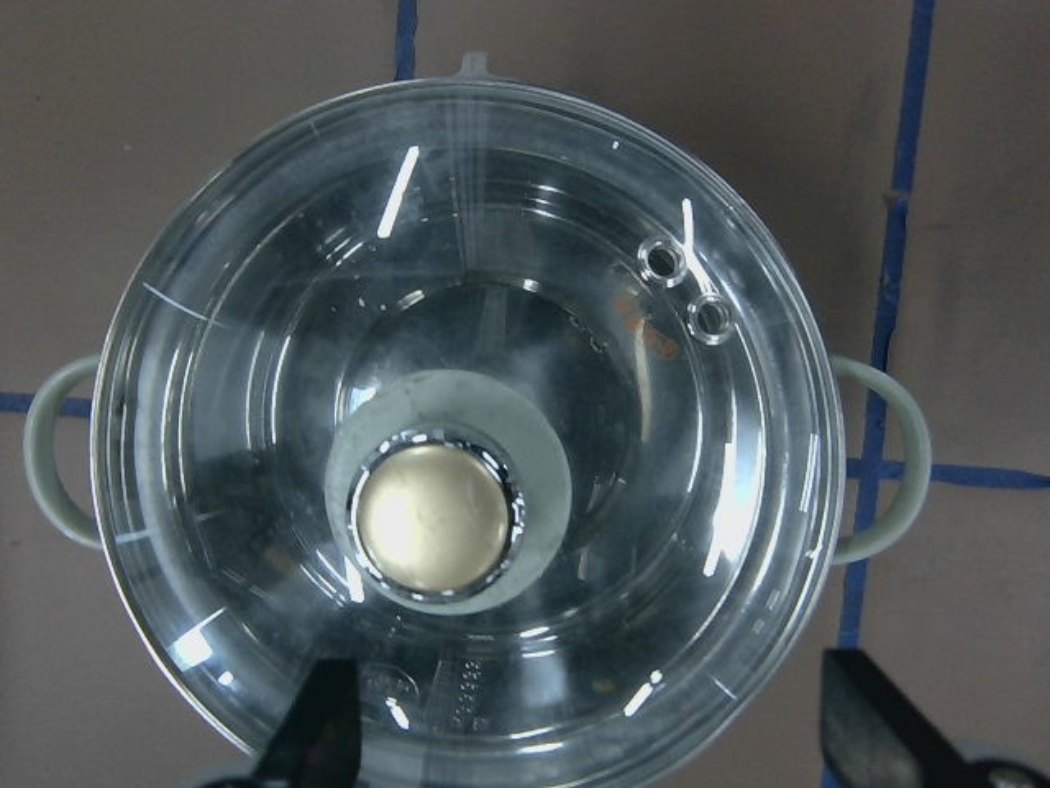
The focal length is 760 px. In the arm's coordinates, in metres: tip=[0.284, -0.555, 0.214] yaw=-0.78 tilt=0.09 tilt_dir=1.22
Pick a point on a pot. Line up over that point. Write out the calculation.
Pot: at (465, 411)
Going straight down, the gripper lands at: (571, 499)
Gap right in the picture ~ -0.029 m
Gap up in the picture ~ 0.053 m
Picture right, in the arm's axes = (cos(yaw), sin(yaw)) = (cos(-0.78), sin(-0.78)) = (0.711, -0.703)
Picture up, in the arm's axes = (-sin(yaw), cos(yaw)) = (0.703, 0.711)
Move = gap right * picture right + gap up * picture up = -0.029 * (0.711, -0.703) + 0.053 * (0.703, 0.711) = (0.017, 0.058) m
Goal = tip + move = (0.284, -0.555) + (0.017, 0.058) = (0.301, -0.497) m
Distance to move = sqrt(0.017**2 + 0.058**2) = 0.060 m
Lined up before moving (within 0.02 m)? 0.060 >= 0.02, so no
